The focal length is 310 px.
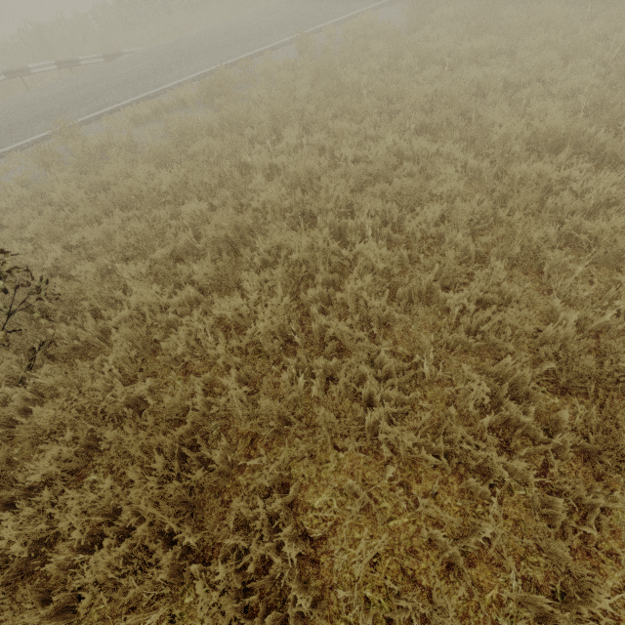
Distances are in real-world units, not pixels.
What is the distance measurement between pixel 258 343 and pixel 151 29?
22.3m

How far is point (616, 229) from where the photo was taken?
331 centimetres

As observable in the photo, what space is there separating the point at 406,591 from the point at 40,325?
5.32 metres

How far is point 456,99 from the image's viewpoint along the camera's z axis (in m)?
5.84

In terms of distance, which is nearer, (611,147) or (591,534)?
(591,534)

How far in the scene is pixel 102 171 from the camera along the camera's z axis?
696 cm

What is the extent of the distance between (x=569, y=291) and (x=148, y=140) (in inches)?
350

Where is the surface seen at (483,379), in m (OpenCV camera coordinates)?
(1.56, 0.61, 2.85)

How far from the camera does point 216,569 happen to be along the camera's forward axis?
7.93ft

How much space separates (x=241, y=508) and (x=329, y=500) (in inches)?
30.3

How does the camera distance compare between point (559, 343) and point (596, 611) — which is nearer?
point (596, 611)

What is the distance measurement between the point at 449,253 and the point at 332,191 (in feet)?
6.62

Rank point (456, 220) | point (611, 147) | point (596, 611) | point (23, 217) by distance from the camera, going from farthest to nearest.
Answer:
1. point (23, 217)
2. point (611, 147)
3. point (456, 220)
4. point (596, 611)

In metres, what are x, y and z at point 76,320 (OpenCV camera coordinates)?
(-3.59, 0.13, 4.75)

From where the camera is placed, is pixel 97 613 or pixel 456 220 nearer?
pixel 97 613

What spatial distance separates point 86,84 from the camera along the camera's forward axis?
39.5 feet

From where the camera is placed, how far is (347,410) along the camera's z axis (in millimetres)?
3209

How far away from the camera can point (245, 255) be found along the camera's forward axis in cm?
438

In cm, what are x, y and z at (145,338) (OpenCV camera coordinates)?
(-209, 33, 393)

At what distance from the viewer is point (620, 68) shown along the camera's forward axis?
5.53m

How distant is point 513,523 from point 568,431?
2.85ft

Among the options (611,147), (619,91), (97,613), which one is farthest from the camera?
(619,91)

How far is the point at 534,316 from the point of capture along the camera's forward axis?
340cm
